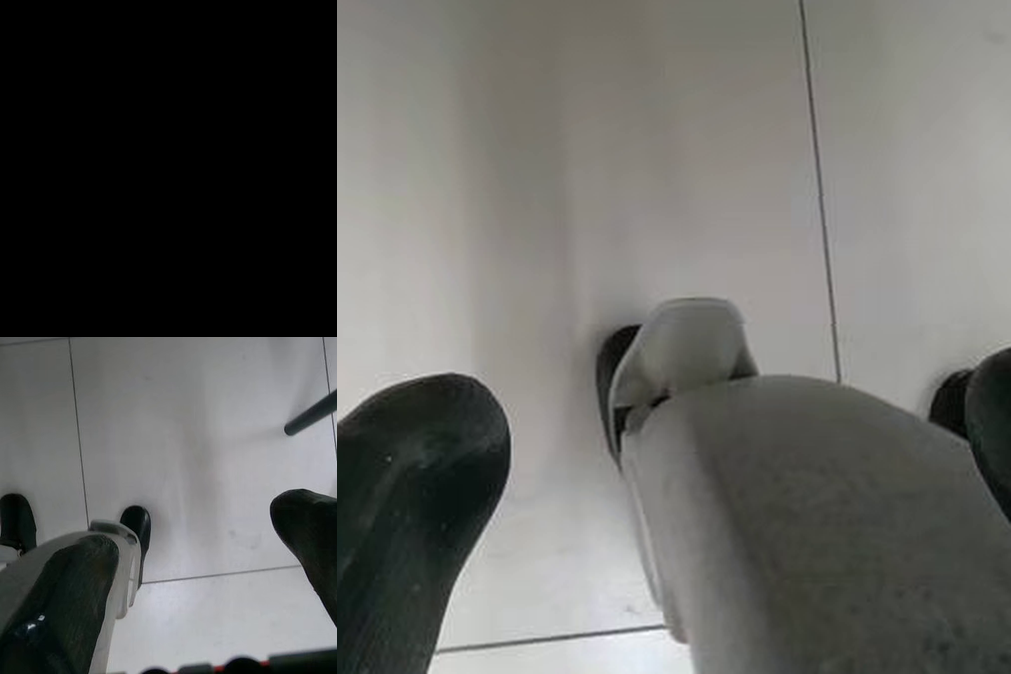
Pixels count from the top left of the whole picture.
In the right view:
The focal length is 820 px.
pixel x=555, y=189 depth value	24.3 inches
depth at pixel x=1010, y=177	25.9 inches
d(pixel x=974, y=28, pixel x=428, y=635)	27.8 inches
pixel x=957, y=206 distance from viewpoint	25.6 inches
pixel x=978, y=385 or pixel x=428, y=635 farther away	pixel x=978, y=385
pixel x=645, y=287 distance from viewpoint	24.5 inches
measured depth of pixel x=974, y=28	26.2 inches
